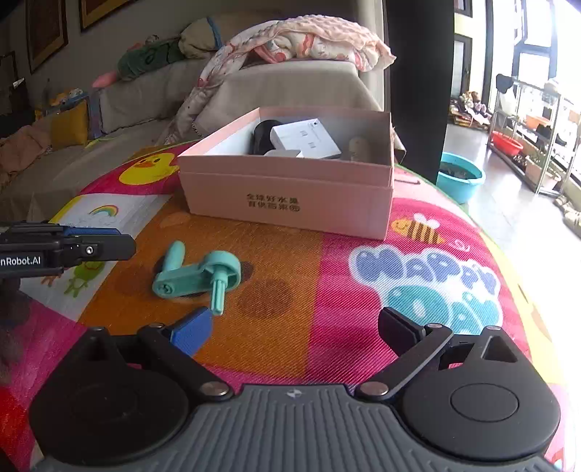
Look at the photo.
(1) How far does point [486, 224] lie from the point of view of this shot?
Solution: Approximately 110.3 cm.
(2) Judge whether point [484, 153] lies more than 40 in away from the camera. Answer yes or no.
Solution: Yes
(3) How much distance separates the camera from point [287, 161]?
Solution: About 20.4 cm from the camera.
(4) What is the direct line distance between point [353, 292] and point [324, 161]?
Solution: My estimate is 9.8 cm.
